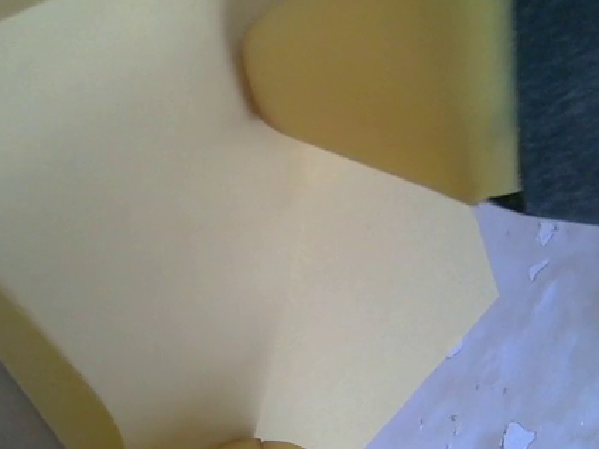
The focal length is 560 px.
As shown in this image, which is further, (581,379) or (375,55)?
(581,379)

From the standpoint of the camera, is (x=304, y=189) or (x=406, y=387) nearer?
(x=304, y=189)

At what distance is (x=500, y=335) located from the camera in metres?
0.141

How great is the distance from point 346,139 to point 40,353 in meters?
0.048

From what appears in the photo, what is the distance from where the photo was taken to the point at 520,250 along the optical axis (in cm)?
14.6

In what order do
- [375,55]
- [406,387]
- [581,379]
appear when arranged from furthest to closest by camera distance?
[581,379], [406,387], [375,55]

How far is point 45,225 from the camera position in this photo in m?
0.065

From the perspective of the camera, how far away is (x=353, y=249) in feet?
0.332

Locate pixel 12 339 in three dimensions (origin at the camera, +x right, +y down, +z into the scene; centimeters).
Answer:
(-3.6, 1.4, 6.6)

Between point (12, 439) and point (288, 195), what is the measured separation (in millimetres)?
53

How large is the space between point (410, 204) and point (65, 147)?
69mm

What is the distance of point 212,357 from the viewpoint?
0.081m

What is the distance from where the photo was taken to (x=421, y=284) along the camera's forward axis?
11.7 cm

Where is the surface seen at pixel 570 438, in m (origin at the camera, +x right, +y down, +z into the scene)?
(0.081, 0.064, 0.167)

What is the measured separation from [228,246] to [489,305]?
81 millimetres

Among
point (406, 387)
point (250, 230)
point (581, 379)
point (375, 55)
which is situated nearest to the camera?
point (375, 55)

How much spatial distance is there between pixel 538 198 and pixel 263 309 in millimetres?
43

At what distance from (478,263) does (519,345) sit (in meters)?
0.031

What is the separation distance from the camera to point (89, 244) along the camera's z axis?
69 millimetres

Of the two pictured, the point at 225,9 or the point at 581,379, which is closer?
the point at 225,9

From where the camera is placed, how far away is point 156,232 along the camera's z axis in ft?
0.244

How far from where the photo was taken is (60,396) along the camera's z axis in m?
0.069

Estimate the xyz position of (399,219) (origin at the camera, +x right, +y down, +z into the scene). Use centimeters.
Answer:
(1.9, -0.1, 11.0)
